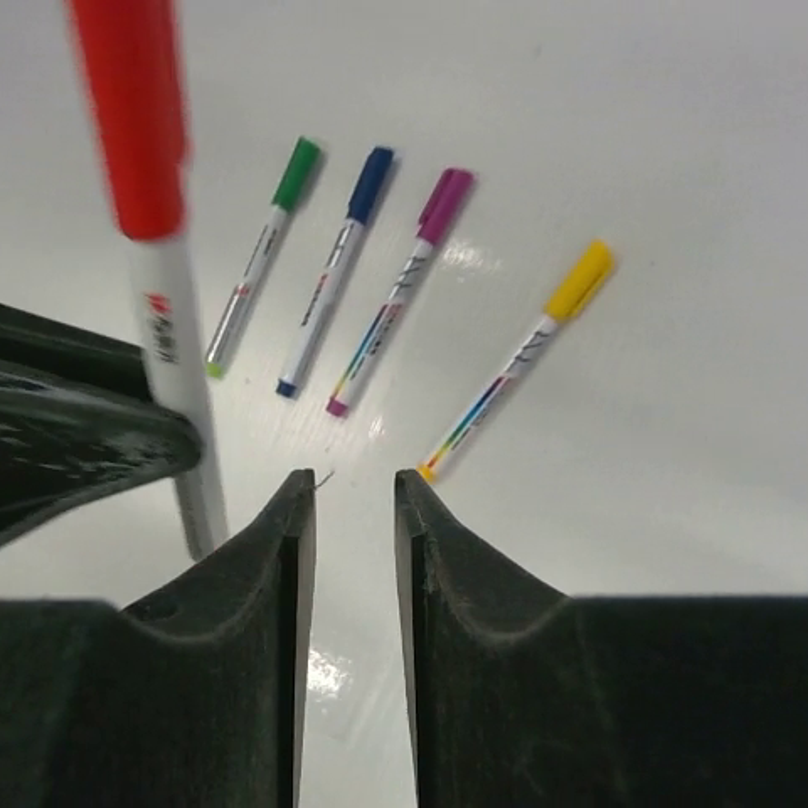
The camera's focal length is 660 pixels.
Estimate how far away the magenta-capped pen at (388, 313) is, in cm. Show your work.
Physical span ≈ 13.8 cm
Endpoints: (338, 415), (460, 169)
Span in the image = √((460 − 338)² + (415 − 169)²) = 275 px
Distance from the camera = focal length × physical span ÷ span in the image = 660 × 13.8 ÷ 275 = 33.1 cm
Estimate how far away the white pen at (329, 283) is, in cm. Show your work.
Physical span ≈ 13.9 cm
Endpoints: (285, 394), (384, 148)
Span in the image = √((384 − 285)² + (394 − 148)²) = 265 px
Distance from the camera = focal length × physical span ÷ span in the image = 660 × 13.9 ÷ 265 = 34.6 cm
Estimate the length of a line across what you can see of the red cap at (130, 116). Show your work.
Physical span ≈ 1.1 cm
Endpoints: (97, 123), (183, 106)
Span in the image = √((183 − 97)² + (123 − 106)²) = 88 px
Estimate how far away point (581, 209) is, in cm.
31.9
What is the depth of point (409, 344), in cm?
33.8
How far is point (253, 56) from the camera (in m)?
0.39
